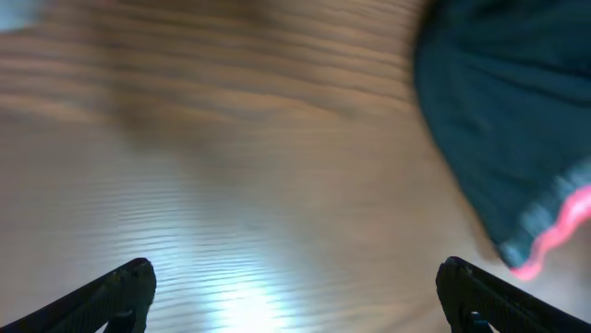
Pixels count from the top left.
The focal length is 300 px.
Looking through the camera, the garment at (x=503, y=49) is about 29 centimetres away.
The side of the gripper that the garment at (x=503, y=49) is on is the right.
